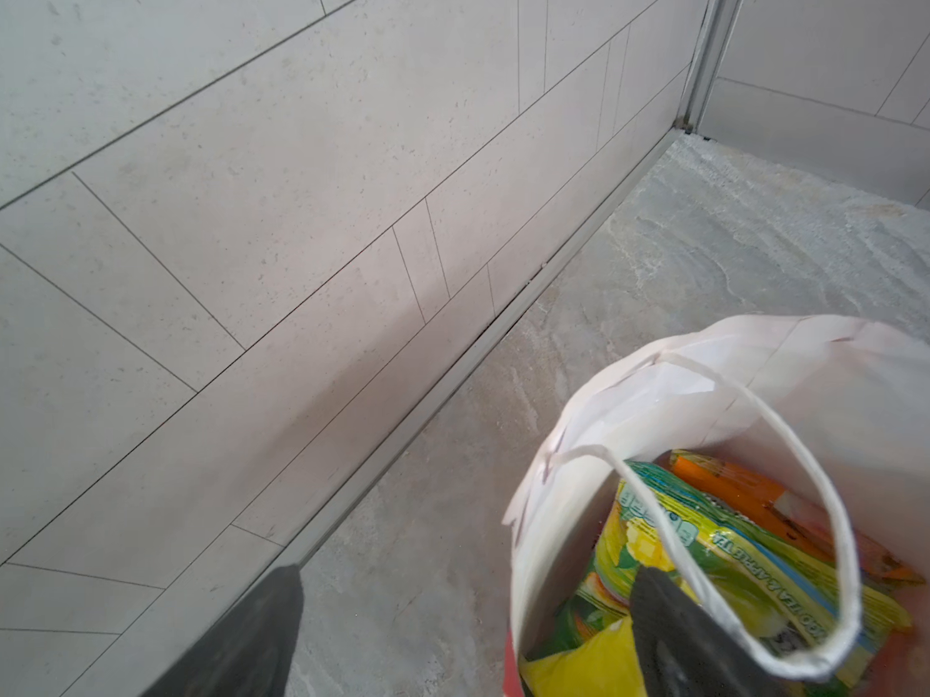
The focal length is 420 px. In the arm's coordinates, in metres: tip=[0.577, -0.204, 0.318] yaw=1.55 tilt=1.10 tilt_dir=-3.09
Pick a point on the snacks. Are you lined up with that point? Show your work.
Snacks: pixel (755, 551)
Where the gripper would land if it went straight down: (514, 650)
Gap right in the image ≈ 0.137 m
Gap up in the image ≈ 0.033 m
Image right, in the arm's axes = (cos(yaw), sin(yaw)) = (cos(1.55), sin(1.55)) = (0.021, 1.000)
Image up, in the arm's axes = (-sin(yaw), cos(yaw)) = (-1.000, 0.021)
Move = gap right × image right + gap up × image up = 0.137 × (0.021, 1.000) + 0.033 × (-1.000, 0.021) = (-0.030, 0.138) m
Target = tip + move = (0.577, -0.204) + (-0.030, 0.138) = (0.547, -0.066) m
Distance to move = √((-0.030)² + 0.138²) = 0.141 m
Lined up (within 0.02 m)? 0.141 ≥ 0.02, so no
